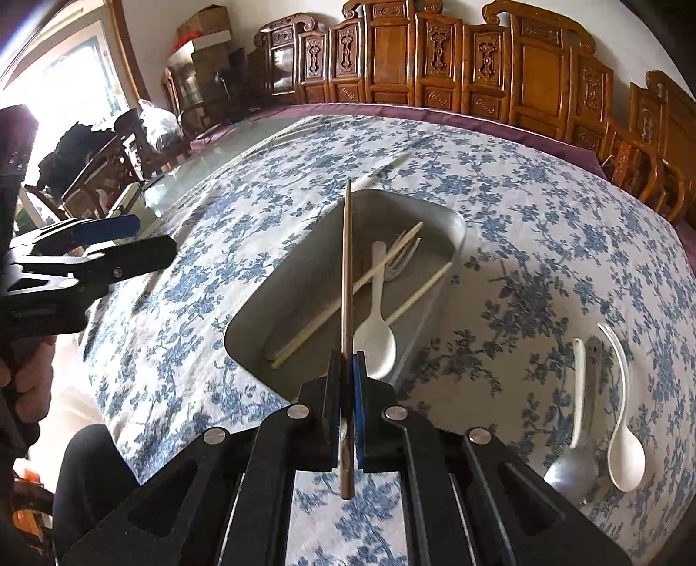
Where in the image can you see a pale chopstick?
(348, 292)

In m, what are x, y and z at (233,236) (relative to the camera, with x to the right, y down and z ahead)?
(-0.153, -0.078, 0.337)

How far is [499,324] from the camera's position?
0.680 feet

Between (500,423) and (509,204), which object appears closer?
(500,423)

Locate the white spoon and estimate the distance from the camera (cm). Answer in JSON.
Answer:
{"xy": [377, 335], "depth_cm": 20.3}

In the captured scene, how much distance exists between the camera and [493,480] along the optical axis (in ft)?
0.15

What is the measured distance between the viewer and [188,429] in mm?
184

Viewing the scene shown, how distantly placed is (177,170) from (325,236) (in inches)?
26.59

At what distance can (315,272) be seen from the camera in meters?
0.25

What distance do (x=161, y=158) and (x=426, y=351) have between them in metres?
1.83

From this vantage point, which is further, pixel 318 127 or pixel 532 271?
pixel 318 127

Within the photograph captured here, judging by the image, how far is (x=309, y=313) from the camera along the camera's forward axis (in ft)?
0.79

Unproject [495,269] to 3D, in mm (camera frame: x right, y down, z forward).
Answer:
(153, -25, 243)

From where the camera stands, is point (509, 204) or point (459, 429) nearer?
point (459, 429)

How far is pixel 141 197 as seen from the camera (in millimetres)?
480

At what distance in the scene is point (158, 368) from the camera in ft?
0.74

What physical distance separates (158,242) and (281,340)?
0.450 feet

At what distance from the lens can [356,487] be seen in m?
0.15

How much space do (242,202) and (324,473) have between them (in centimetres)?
39.0

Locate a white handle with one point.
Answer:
[577, 392]

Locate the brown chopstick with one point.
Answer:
[346, 270]
